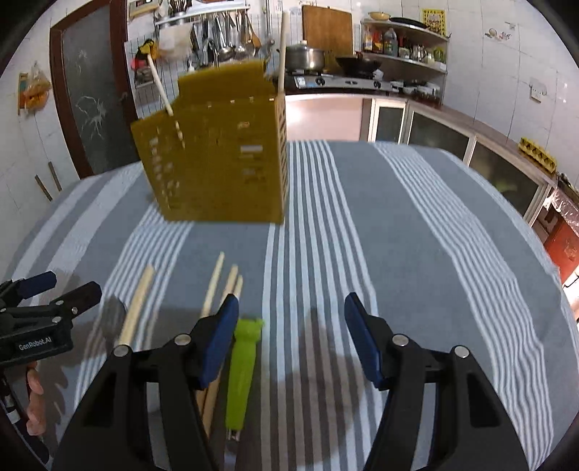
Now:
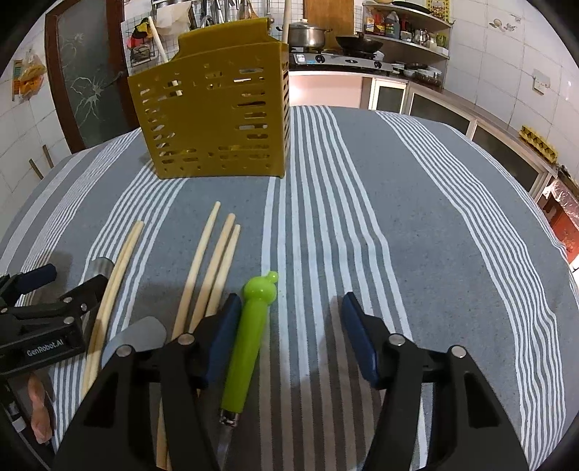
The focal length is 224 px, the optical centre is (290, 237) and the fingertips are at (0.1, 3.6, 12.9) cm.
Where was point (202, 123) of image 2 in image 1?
[205, 175]
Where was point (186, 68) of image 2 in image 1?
[187, 122]
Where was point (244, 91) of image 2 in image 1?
[242, 147]
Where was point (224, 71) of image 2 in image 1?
[223, 126]
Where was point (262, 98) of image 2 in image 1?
[260, 153]
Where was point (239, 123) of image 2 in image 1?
[239, 175]
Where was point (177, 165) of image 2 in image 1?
[182, 211]
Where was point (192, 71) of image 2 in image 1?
[193, 124]
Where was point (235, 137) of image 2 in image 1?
[236, 188]
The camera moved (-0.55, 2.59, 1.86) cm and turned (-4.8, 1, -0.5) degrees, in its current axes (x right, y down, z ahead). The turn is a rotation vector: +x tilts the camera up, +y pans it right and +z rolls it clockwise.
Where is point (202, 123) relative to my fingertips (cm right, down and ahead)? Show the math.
Match in image 1: (205, 175)
Lens distortion: too large to triangulate
Depth ≈ 17.2 cm
Right of the camera ≈ -7.9 cm
Down from the camera ≈ -10.3 cm
Offset = (right, down, depth) - fingertips = (-7.9, -10.3, 17.2) - (0.1, 3.6, 12.9) = (-8.0, -13.9, 4.3) cm
Would closing now pinch that exact spot? no
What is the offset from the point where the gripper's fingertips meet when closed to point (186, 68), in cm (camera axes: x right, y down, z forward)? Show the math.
Match in image 1: (187, 122)
Lens distortion: too large to triangulate
Depth ≈ 13.0 cm
Right of the camera ≈ -8.6 cm
Down from the camera ≈ -14.0 cm
Offset = (right, down, depth) - fingertips = (-8.6, -14.0, 13.0) - (0.1, 3.6, 12.9) = (-8.7, -17.6, 0.1) cm
Would closing now pinch that exact spot? no
